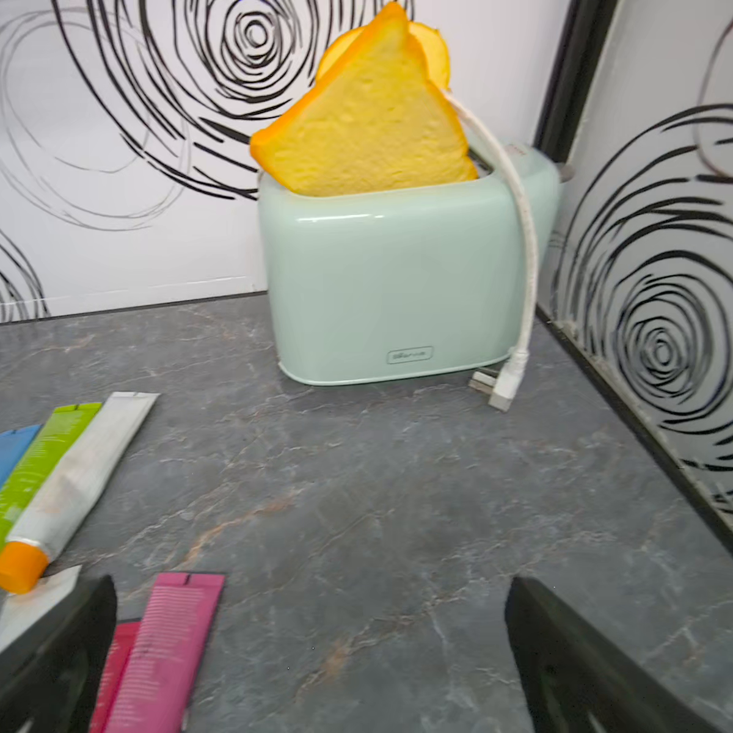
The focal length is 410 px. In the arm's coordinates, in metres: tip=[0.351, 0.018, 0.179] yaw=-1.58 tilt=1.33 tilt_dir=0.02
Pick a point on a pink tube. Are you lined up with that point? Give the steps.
Pink tube: pixel (169, 647)
Going straight down, the gripper lands: below the image
Gap right in the image ≈ -0.098 m
Gap up in the image ≈ 0.039 m
Image right, in the arm's axes = (cos(yaw), sin(yaw)) = (cos(-1.58), sin(-1.58)) = (-0.009, -1.000)
Image up, in the arm's axes = (-sin(yaw), cos(yaw)) = (1.000, -0.009)
Move = gap right × image right + gap up × image up = -0.098 × (-0.009, -1.000) + 0.039 × (1.000, -0.009) = (0.040, 0.098) m
Target = tip + move = (0.351, 0.018) + (0.040, 0.098) = (0.391, 0.116) m
Distance to move = √(0.040² + 0.098²) = 0.106 m
Lined up (within 0.02 m)? 0.106 ≥ 0.02, so no
